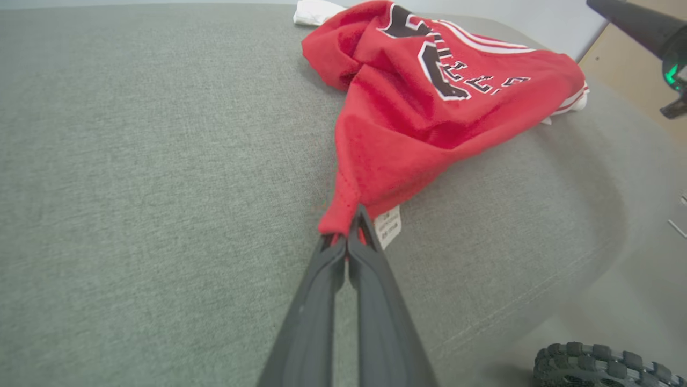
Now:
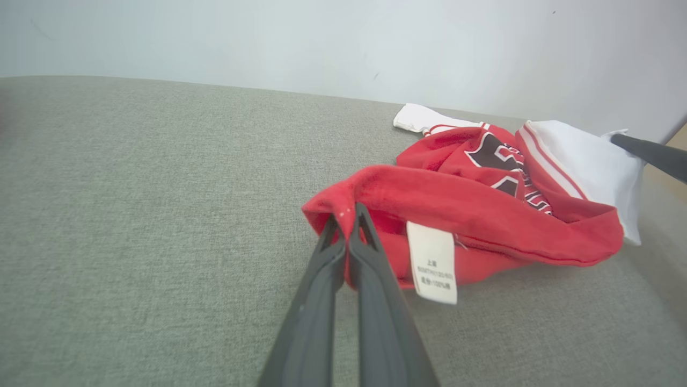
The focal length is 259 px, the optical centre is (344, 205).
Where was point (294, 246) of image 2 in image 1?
[189, 137]
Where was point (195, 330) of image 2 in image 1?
[92, 218]
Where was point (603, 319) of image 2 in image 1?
[496, 169]
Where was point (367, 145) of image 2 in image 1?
[270, 42]
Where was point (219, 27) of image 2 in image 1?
out of view
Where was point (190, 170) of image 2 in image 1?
[68, 85]
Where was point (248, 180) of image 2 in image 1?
[133, 85]
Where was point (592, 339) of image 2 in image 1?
[484, 184]
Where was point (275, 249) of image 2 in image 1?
[168, 141]
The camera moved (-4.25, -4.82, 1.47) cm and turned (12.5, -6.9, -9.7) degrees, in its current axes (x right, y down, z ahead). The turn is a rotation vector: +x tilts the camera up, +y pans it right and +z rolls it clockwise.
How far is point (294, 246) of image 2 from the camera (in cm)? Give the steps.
Match in image 1: (189, 137)
Lens distortion: small
With the camera's turn undone = (189, 137) rotated by (-12.5, 6.9, 9.7) degrees = (241, 177)
Parallax in y = 177 - 246 = -69 px
Pixels from centre = 177 - 205 = -28 px
Depth = (focal length · move down - pixels from centre · move ahead) / parallax = (259 · (-4.82) - (-28) · 1.47) / (-69) = (-1248.38 - (-41.16)) / (-69) = -1207.22 / (-69) = 17.5 cm
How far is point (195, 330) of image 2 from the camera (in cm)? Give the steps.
Match in image 1: (92, 218)
Lens distortion: too large to triangulate
Depth ≈ 12.8 cm
